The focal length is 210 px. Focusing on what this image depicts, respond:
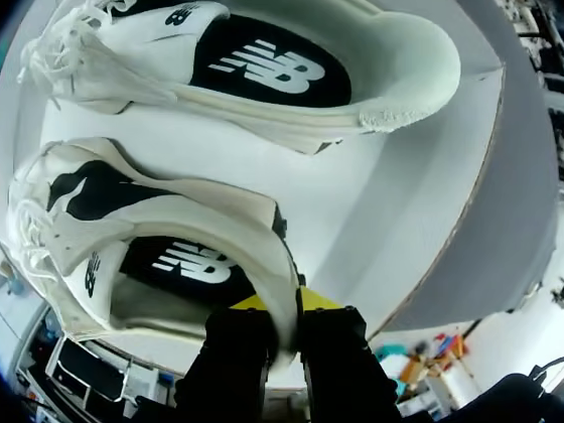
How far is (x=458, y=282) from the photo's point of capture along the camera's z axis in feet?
0.898

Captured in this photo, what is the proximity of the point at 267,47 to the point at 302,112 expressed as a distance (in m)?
0.059

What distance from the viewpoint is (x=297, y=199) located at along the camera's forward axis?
0.174 m

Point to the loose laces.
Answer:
(25, 237)

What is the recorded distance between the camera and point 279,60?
95 mm

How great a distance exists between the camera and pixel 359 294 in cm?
13.6

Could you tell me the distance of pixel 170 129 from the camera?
0.465 ft

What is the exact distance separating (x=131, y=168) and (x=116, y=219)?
2.19 inches

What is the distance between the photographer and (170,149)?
14.8 cm

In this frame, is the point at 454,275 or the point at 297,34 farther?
the point at 454,275

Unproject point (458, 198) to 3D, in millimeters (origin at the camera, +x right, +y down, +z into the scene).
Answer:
(93, -6, 84)

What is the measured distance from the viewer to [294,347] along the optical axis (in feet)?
0.285

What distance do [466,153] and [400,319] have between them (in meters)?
0.301

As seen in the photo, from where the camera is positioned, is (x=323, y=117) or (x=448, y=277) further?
(x=448, y=277)

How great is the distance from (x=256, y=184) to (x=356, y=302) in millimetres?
117

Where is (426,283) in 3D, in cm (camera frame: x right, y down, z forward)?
(21.3, 10.8, 25.0)

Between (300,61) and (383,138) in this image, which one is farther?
(383,138)

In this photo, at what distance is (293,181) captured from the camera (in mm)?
168
